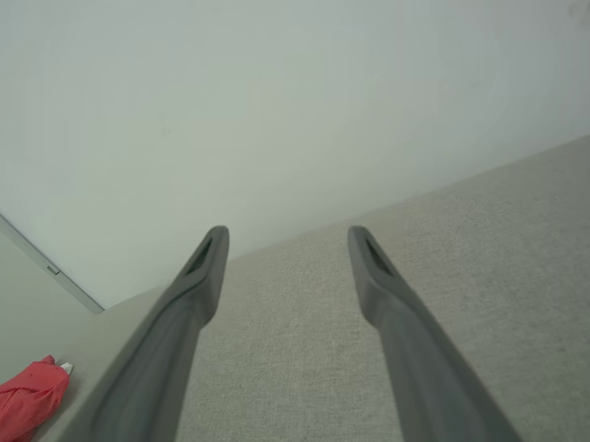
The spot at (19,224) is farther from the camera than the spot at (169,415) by 791 mm.
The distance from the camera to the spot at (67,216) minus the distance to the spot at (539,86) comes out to 324 mm.
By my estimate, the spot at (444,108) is 513 mm from the camera.
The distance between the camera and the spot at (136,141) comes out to 642 mm.
